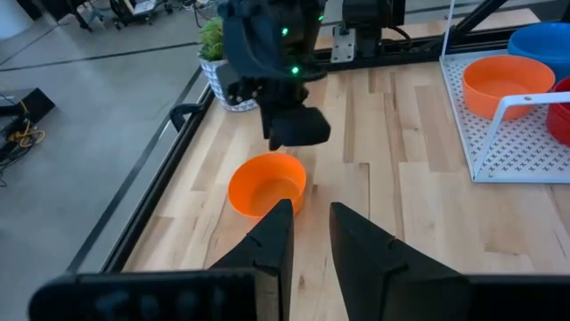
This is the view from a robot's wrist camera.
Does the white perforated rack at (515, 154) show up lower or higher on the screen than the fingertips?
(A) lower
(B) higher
(B)
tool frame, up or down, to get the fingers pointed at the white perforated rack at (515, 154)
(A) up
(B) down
(B)
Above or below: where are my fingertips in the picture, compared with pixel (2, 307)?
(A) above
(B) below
(A)
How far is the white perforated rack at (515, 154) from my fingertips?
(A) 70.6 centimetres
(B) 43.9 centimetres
(B)
